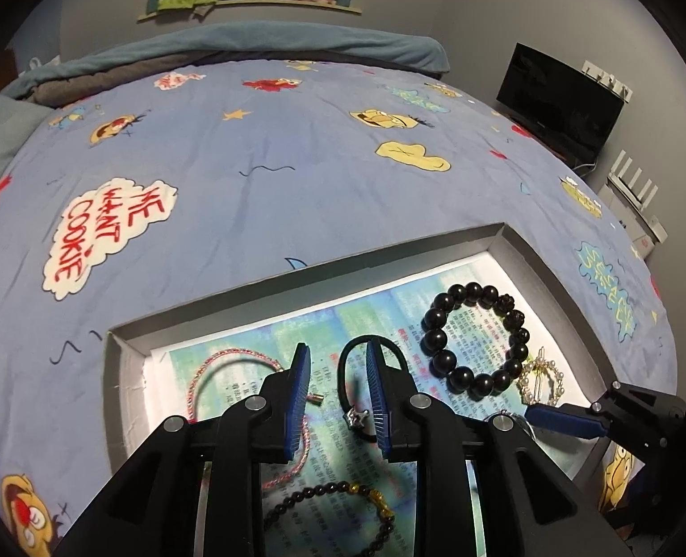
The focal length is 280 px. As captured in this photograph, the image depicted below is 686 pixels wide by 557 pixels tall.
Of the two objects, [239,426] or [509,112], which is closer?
[239,426]

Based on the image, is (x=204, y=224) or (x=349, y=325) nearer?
(x=349, y=325)

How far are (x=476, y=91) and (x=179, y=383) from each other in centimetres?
203.9

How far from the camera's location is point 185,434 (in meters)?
0.060

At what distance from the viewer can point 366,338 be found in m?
0.160

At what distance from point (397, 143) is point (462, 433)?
360 mm

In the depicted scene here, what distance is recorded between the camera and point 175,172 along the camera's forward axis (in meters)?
0.239

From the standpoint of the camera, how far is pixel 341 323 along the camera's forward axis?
16.4 cm

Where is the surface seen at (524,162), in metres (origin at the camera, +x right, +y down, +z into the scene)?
(0.367, -0.236, 0.431)

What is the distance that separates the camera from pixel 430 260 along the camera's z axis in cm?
18.9

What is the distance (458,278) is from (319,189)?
14.7 cm

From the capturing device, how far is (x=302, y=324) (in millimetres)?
159

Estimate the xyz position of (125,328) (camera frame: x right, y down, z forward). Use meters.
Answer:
(-0.116, 0.026, 0.111)

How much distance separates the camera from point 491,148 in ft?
1.403

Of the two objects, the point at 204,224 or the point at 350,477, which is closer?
the point at 350,477

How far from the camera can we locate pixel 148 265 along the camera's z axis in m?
0.167

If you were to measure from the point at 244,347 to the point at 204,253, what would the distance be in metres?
0.083
